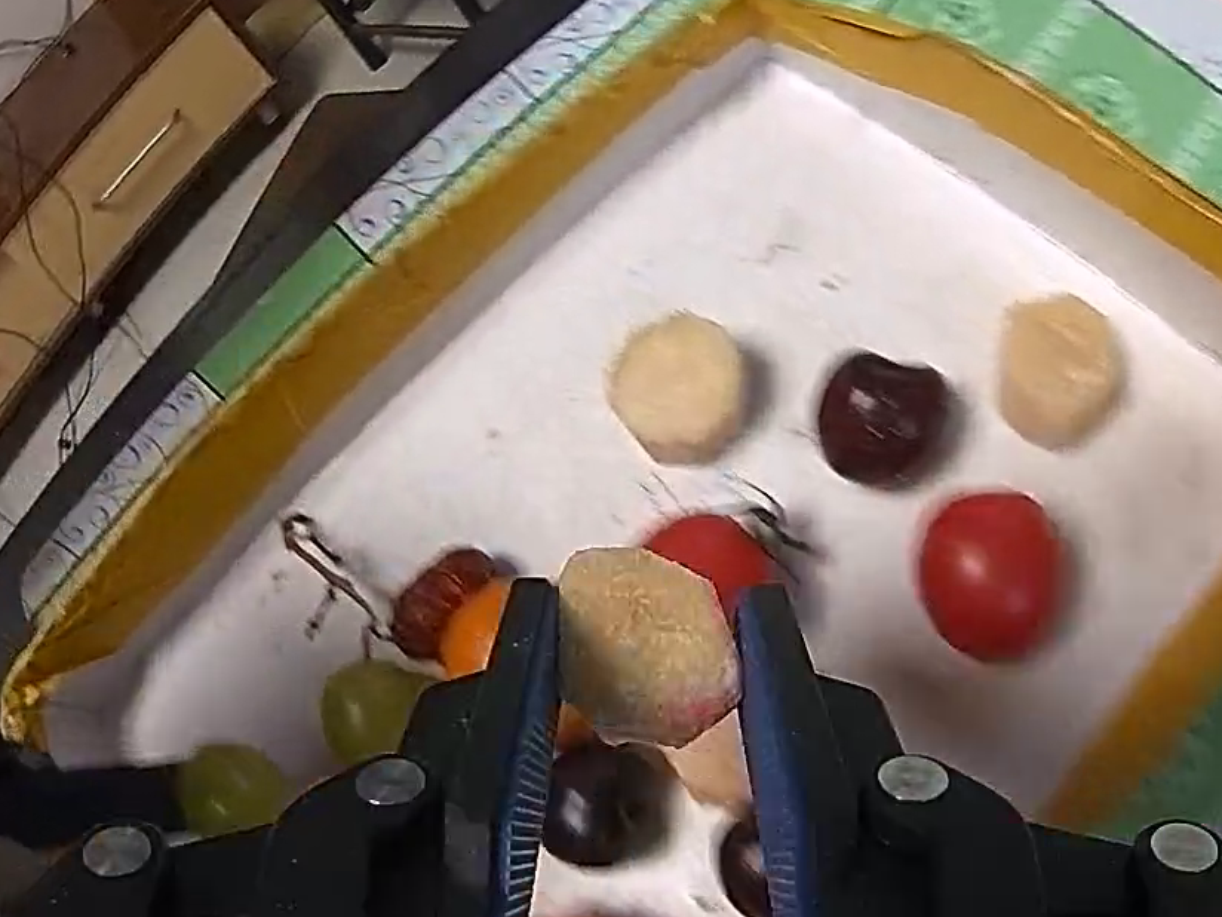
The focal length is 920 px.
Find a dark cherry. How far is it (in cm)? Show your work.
Location: (884, 413)
Edges: (819, 407), (944, 436)
Span in the image = sqrt((944 - 819)^2 + (436 - 407)^2) = 128 px
True span ≈ 2.6 cm
Distance from the camera = focal length * true span / span in the image = 920 * 2.6 / 128 = 18.7 cm
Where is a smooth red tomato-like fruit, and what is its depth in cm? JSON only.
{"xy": [991, 546], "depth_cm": 15.7}
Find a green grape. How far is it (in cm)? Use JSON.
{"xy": [233, 788], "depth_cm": 16.8}
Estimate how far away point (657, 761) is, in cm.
17.9
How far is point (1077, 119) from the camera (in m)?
0.17
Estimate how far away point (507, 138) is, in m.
0.26
